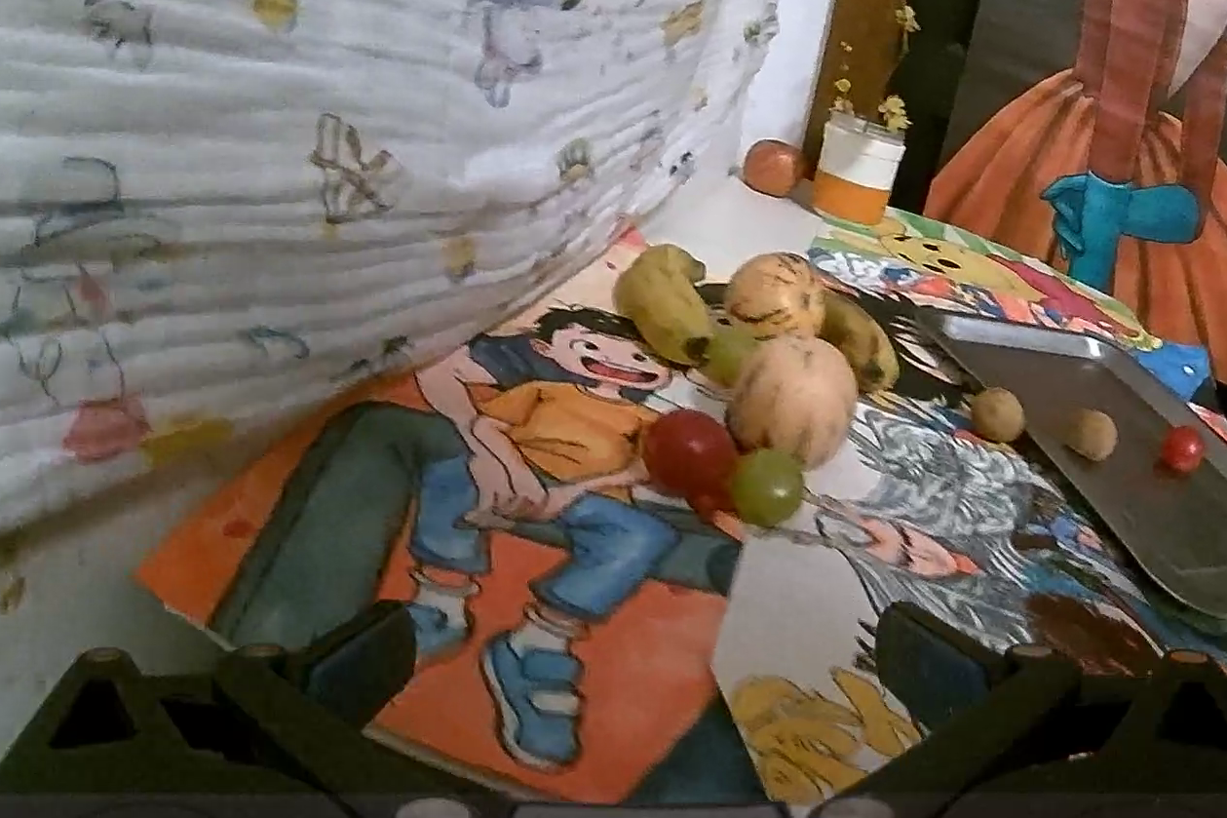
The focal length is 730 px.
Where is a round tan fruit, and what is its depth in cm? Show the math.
Position in the image: (792, 401)
Opposite edges: (738, 380), (853, 416)
Apparent size = sqrt((853 - 738)^2 + (416 - 380)^2) = 121 px
True size ≈ 4.6 cm
Distance = focal length * true size / apparent size = 730 * 4.6 / 121 = 27.8 cm
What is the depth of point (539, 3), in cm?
21.4
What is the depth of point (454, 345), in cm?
27.1
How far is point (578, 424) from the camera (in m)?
0.28
